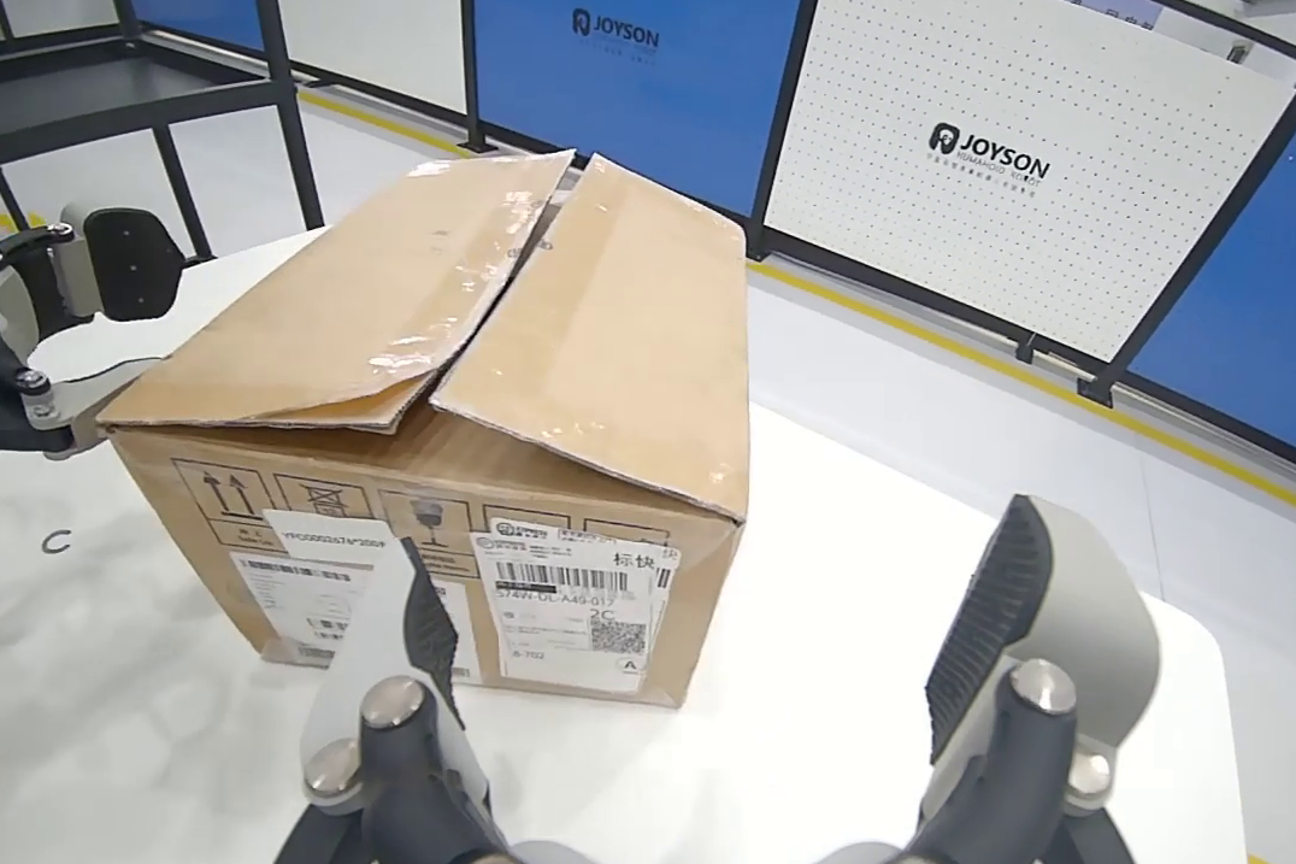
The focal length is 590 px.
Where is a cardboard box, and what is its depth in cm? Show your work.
Location: (478, 371)
Edge pixels: (147, 372), (747, 445)
Size in pixels = √((747 - 147)² + (445 - 372)²) = 604 px
Actual size ≈ 23.9 cm
Distance from the camera = focal length × actual size / size in pixels = 590 × 23.9 / 604 = 23.3 cm
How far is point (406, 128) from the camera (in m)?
2.61
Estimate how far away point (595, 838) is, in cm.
28.9
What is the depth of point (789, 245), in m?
2.40
